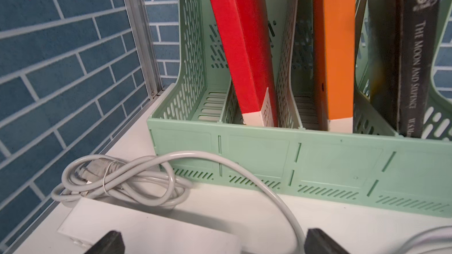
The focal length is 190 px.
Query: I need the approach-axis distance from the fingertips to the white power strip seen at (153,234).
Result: I'd say 3.4 centimetres.
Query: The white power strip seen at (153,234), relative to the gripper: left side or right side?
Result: Hmm, left.
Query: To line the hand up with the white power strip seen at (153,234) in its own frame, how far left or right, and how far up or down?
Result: Go 5.0 centimetres to the left and 5.7 centimetres down.
